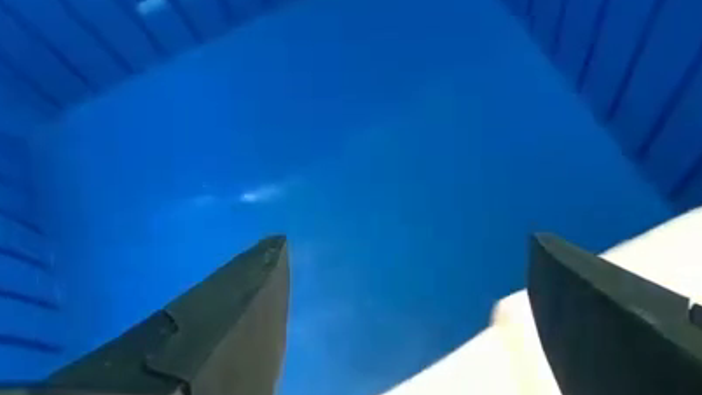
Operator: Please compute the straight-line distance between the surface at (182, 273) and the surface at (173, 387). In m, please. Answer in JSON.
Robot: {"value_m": 0.354}
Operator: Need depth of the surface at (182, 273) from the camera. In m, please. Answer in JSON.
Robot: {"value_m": 0.397}
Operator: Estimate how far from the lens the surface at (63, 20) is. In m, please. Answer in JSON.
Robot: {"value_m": 0.405}
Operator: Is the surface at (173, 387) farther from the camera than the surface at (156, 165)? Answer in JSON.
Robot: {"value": false}
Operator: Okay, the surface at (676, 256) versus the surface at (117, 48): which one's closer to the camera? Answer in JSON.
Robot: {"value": "surface at (676, 256)"}
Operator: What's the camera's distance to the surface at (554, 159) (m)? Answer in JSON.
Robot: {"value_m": 0.368}
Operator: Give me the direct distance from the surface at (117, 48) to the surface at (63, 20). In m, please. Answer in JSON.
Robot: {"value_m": 0.046}
